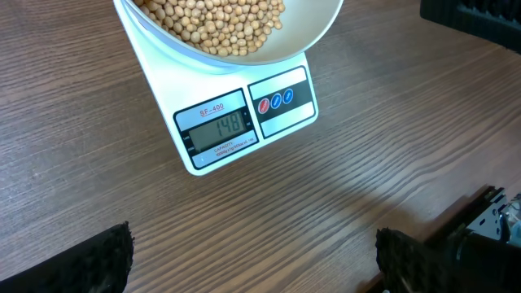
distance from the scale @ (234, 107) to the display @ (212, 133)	31 millimetres
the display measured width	20 millimetres
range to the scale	244 millimetres
